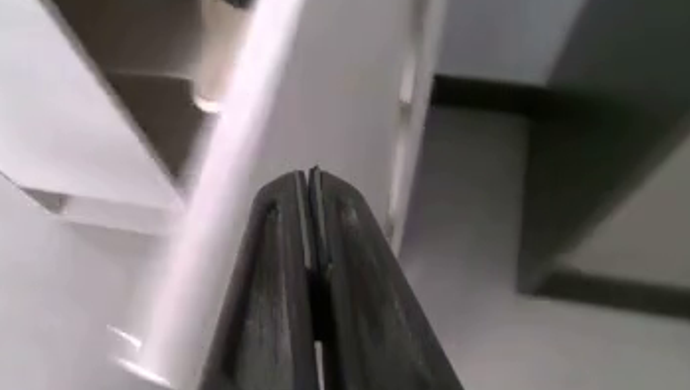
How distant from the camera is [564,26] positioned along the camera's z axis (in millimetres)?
918

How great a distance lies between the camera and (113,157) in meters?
0.759

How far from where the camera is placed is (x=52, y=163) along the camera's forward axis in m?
0.820

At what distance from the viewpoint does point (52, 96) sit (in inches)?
24.88

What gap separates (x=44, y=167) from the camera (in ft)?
2.767

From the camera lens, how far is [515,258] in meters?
1.002

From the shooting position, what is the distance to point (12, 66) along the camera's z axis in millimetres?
584

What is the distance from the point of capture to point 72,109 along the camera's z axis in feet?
2.153

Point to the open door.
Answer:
(295, 34)
